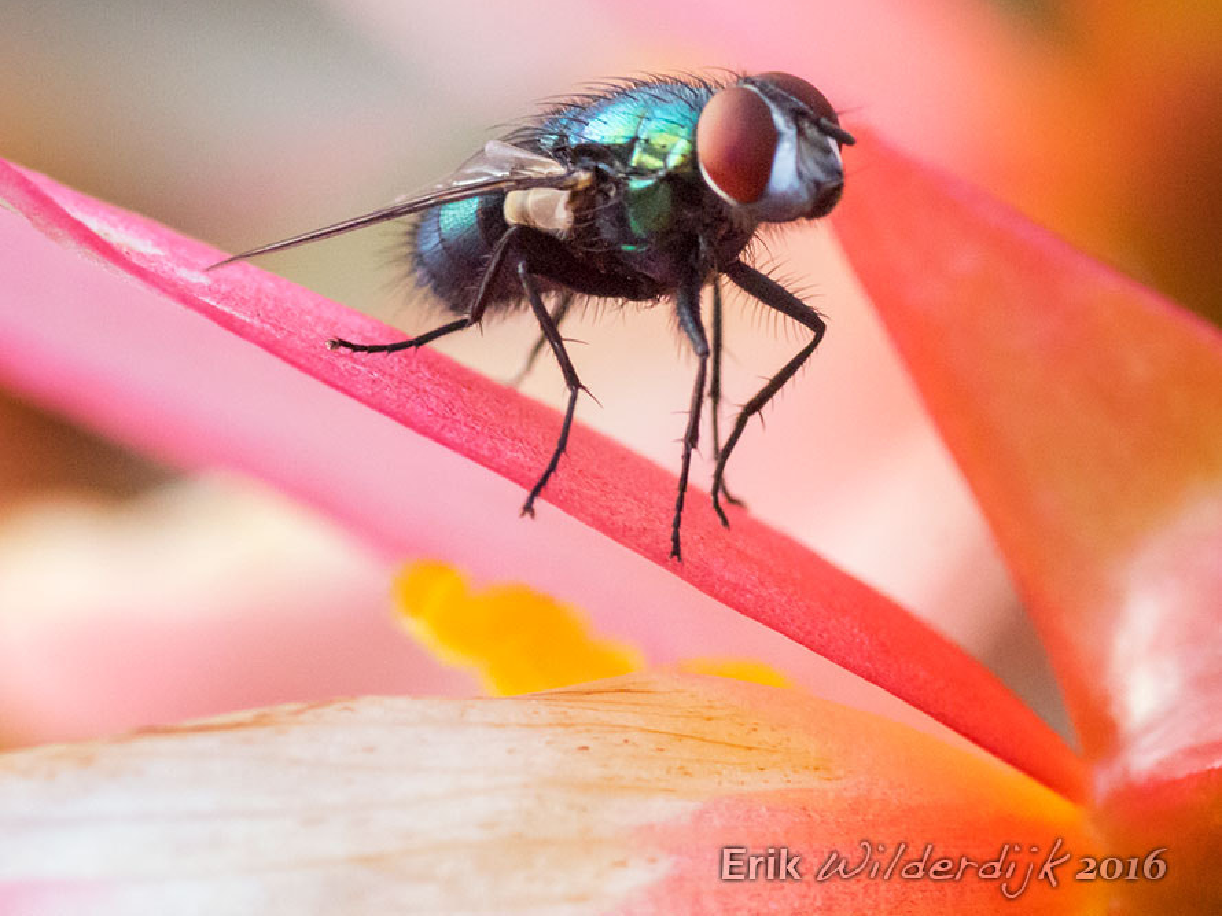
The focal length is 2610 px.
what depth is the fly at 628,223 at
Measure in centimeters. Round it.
5cm
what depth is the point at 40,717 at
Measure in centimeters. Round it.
6cm
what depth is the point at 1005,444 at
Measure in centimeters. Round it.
4cm
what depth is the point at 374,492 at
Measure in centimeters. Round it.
5cm
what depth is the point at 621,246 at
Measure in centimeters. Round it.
5cm
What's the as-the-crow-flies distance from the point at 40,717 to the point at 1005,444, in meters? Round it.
0.03m
